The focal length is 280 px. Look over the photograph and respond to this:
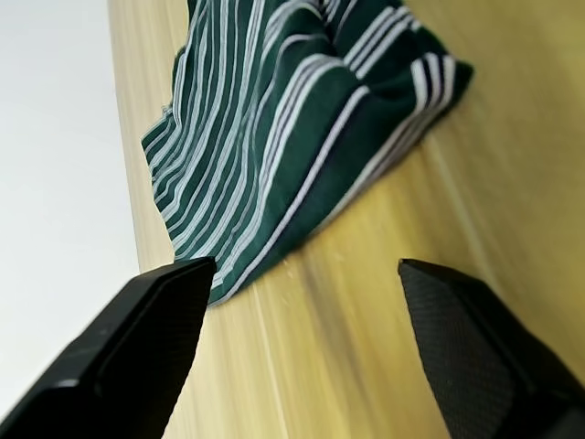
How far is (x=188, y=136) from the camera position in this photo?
0.827ft

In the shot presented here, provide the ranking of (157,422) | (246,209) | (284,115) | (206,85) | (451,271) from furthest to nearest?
1. (206,85)
2. (246,209)
3. (284,115)
4. (451,271)
5. (157,422)

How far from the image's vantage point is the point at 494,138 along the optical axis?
0.080 meters

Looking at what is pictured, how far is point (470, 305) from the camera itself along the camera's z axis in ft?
0.199

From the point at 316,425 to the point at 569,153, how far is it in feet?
0.502

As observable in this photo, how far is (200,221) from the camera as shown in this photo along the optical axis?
9.38 inches

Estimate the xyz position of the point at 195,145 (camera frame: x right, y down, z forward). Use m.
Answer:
(-0.089, -0.080, 0.241)

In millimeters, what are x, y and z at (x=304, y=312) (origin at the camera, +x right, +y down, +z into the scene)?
(4, 41, 150)

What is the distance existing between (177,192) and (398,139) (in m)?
0.230

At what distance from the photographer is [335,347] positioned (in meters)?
0.134

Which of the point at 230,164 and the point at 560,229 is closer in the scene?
the point at 560,229

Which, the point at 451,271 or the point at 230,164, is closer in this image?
the point at 451,271

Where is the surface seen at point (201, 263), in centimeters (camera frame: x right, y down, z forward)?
(-3.1, 0.9, 8.9)

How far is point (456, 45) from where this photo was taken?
0.086 meters

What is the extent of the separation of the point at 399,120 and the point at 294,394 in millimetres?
149

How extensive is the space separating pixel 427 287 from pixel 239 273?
0.443ft

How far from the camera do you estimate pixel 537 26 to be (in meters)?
0.070

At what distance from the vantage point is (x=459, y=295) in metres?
0.063

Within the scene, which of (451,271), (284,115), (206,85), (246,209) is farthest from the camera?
(206,85)

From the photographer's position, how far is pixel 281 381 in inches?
6.64

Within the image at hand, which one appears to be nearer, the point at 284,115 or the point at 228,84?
the point at 284,115

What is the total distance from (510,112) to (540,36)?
1.9cm

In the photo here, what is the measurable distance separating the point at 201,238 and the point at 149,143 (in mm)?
166
